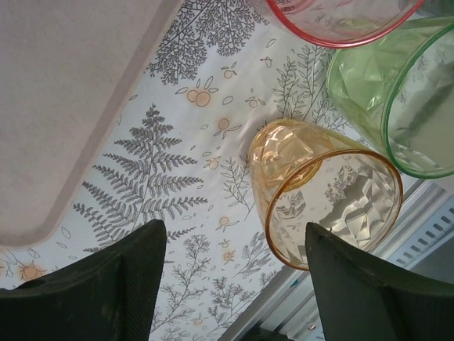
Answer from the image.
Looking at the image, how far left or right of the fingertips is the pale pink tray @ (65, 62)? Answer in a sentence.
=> The off-center distance of the pale pink tray @ (65, 62) from the gripper centerline is 106 mm to the left.
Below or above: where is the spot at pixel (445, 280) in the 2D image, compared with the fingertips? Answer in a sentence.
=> The spot at pixel (445, 280) appears below the fingertips in the 2D image.
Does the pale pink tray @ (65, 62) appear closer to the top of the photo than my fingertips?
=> Yes.
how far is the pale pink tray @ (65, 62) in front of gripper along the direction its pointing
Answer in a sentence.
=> In the pointing direction, the distance still to close between the jaws and the pale pink tray @ (65, 62) is 99 mm.
